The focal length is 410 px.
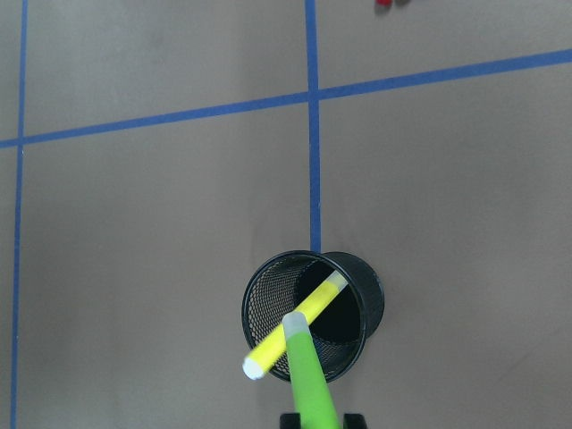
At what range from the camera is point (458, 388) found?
327mm

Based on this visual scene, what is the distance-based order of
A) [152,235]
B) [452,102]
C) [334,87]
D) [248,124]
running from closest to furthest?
[452,102], [334,87], [248,124], [152,235]

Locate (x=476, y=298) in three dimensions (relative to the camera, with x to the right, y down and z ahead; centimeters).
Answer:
(15.0, 6.7, 32.5)

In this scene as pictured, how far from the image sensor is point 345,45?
37.8 cm

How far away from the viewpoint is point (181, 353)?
0.42m

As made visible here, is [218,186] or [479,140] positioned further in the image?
[218,186]

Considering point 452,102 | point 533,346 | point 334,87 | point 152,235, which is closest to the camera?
point 533,346

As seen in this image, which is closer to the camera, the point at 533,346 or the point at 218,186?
the point at 533,346

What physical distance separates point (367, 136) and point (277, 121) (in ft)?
0.29

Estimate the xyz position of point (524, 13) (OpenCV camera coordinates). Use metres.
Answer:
(0.188, -0.157, 0.324)

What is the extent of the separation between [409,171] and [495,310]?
0.13 m

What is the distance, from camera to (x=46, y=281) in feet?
1.65

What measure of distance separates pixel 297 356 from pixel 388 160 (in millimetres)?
202

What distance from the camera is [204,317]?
418mm

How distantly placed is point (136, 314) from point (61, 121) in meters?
0.26

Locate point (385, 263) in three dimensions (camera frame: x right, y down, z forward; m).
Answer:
(0.085, 0.043, 0.353)

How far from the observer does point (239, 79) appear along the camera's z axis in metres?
0.42

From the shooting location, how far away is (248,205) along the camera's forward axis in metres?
0.41

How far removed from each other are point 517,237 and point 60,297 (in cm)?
48.9

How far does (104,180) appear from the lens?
18.80 inches

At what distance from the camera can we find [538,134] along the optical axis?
1.037 ft

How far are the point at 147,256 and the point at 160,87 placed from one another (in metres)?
0.19

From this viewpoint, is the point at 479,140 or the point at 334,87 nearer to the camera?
the point at 479,140
